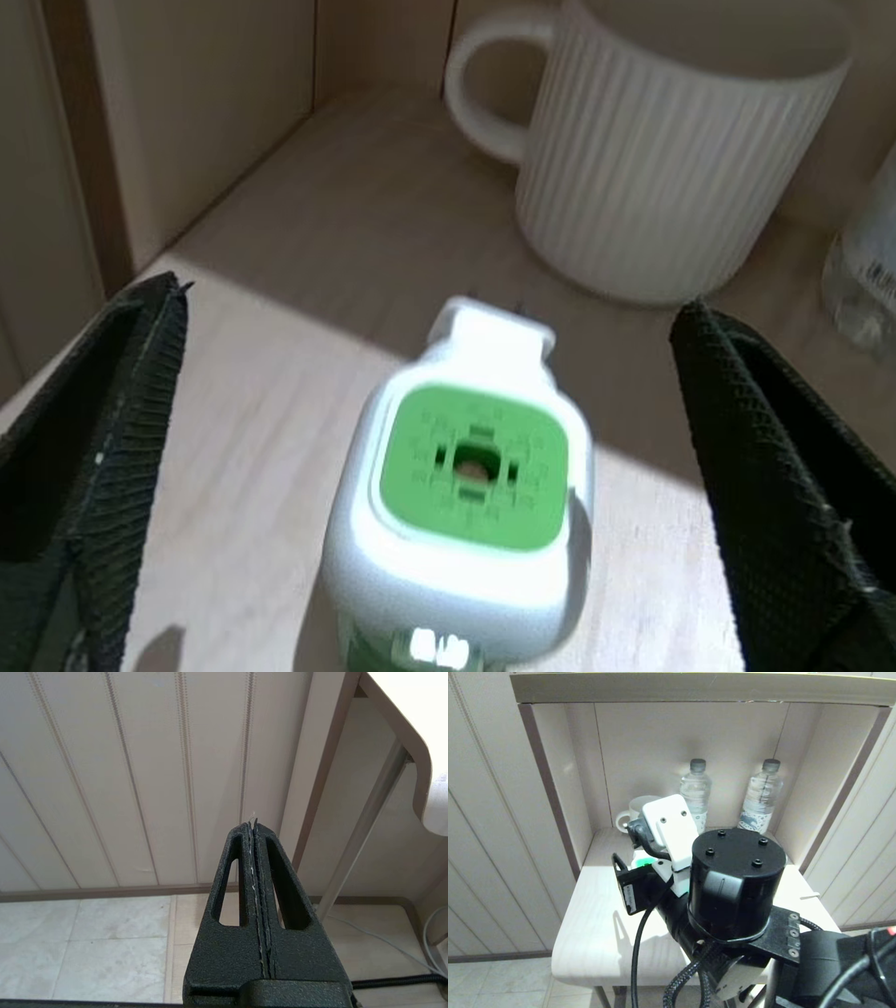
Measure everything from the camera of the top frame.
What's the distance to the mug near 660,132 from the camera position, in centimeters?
It's roughly 27.8 cm from the lens.
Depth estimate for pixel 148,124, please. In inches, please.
It's 10.6 in away.
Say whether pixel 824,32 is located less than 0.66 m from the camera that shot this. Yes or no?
Yes
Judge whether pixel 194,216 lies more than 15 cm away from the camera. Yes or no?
Yes
